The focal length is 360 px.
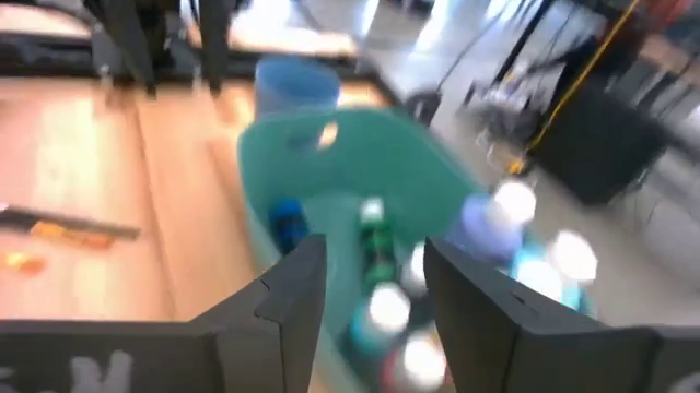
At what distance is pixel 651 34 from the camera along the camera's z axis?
7.037 feet

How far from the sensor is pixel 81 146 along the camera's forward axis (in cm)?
36.8

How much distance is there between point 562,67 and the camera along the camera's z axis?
8.382 feet

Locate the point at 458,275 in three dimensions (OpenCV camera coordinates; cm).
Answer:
(2.6, 1.8, 8.1)

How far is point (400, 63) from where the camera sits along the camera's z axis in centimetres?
285.0

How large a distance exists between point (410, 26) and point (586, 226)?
2.511 metres

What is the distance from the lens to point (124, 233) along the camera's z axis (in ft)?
1.038

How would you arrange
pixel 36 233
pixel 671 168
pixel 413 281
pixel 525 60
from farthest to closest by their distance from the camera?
pixel 525 60, pixel 671 168, pixel 36 233, pixel 413 281

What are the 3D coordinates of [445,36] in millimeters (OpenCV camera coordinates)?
(1015, -1672, 3616)

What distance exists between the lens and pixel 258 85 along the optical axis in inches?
12.96

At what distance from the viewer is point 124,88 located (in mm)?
450

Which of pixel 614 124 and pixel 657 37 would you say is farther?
pixel 657 37

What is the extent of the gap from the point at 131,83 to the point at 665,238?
2.913 m

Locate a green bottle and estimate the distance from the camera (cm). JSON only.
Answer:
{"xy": [375, 242], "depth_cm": 35.0}

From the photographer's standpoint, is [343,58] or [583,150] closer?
[343,58]

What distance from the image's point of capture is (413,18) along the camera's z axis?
3.741 metres

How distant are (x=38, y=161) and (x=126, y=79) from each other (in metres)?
0.157

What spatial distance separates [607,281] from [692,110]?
2844 mm
